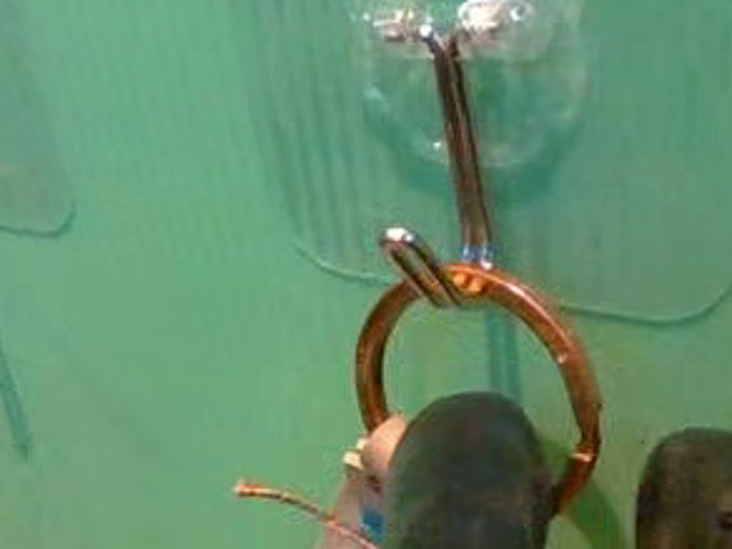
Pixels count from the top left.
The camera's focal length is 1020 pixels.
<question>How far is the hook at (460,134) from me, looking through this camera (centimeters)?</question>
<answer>It's roughly 10.7 centimeters from the lens.</answer>
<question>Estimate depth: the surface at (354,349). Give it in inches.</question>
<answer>I'd say 5.0 inches.</answer>
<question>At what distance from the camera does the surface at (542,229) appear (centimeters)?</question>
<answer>Approximately 10.6 centimeters.</answer>
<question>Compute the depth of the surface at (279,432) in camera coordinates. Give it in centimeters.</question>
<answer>It's 14.3 centimeters away.</answer>
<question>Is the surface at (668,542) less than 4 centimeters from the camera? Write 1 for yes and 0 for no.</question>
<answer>0</answer>
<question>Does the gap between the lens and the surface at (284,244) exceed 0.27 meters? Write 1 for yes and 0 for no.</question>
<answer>0</answer>
